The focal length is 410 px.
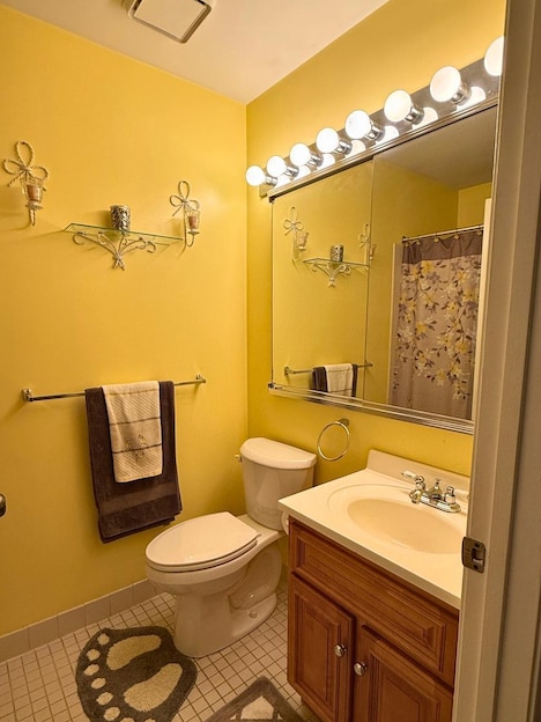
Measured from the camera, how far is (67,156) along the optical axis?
1.68m

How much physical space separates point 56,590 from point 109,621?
299 millimetres

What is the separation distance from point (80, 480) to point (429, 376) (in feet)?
4.92

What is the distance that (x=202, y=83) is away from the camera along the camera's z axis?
1.99 m

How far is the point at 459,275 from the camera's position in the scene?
1.35m

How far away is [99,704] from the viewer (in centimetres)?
139

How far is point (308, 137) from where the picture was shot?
186 cm

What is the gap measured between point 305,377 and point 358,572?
3.19 ft

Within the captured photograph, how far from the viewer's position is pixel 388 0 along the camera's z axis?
1530 millimetres

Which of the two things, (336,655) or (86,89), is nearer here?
(336,655)

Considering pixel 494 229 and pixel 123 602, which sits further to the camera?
pixel 123 602

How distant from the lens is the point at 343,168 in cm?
172

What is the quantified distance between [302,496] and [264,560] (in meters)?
0.74

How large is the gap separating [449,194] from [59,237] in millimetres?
1444

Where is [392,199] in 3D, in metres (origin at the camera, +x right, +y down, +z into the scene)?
(0.45, -0.58, 1.56)

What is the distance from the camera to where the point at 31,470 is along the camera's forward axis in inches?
64.5

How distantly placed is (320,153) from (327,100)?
0.22 metres

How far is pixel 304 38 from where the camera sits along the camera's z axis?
5.63 feet

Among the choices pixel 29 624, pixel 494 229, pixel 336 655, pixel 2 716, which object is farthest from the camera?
pixel 29 624

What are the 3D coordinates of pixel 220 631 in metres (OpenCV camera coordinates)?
(-0.21, 1.14, 1.64)

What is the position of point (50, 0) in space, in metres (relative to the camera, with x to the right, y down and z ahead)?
(-0.76, -1.23, 1.52)

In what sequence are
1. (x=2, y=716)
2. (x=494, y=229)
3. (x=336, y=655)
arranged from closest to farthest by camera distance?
(x=494, y=229) < (x=336, y=655) < (x=2, y=716)

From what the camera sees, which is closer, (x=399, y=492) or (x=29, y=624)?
(x=399, y=492)
